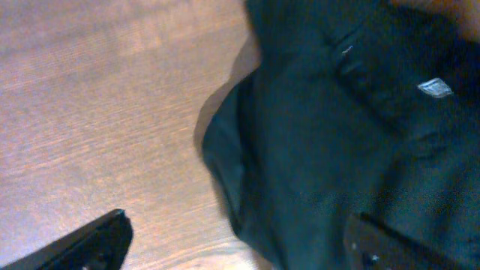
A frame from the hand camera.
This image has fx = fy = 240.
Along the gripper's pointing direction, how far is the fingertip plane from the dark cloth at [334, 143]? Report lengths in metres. 0.15 m
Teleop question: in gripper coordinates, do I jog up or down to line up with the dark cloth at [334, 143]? down
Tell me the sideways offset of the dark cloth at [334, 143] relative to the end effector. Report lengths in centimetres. right 10 cm
